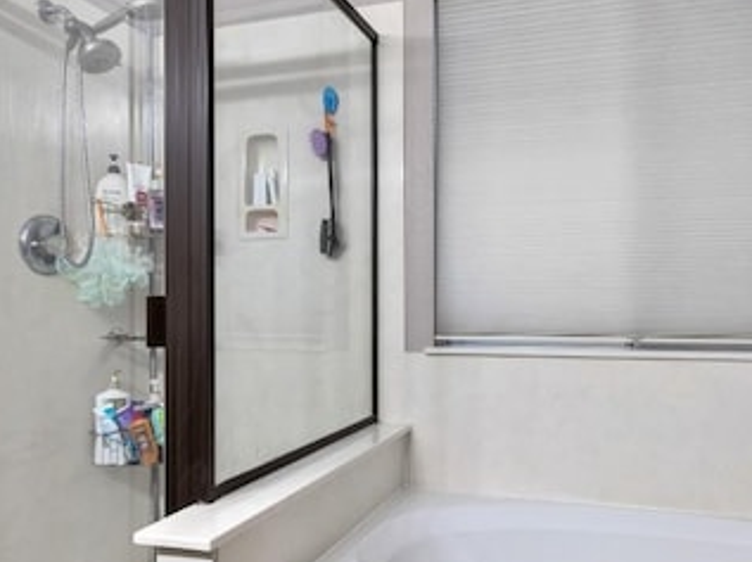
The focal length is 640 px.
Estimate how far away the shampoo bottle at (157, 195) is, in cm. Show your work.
Edges: (156, 167), (155, 232)
Actual size ~ 13.4 cm
Size in the image = sqrt((156 - 155)**2 + (232 - 167)**2) = 65 px
Depth = focal length * actual size / size in the image = 640 * 13.4 / 65 = 131.9 cm
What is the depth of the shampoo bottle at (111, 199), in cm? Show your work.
Edges: (111, 153), (111, 235)
Actual size ~ 20.2 cm
Size in the image = 235 - 153 = 82 px
Depth = focal length * actual size / size in the image = 640 * 20.2 / 82 = 157.7 cm
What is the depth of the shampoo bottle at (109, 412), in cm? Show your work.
Edges: (113, 371), (107, 466)
Actual size ~ 25.5 cm
Size in the image = sqrt((113 - 107)**2 + (466 - 371)**2) = 95 px
Depth = focal length * actual size / size in the image = 640 * 25.5 / 95 = 171.8 cm
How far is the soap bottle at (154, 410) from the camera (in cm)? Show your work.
Edges: (158, 372), (160, 448)
Actual size ~ 16.4 cm
Size in the image = sqrt((160 - 158)**2 + (448 - 372)**2) = 76 px
Depth = focal length * actual size / size in the image = 640 * 16.4 / 76 = 138.1 cm
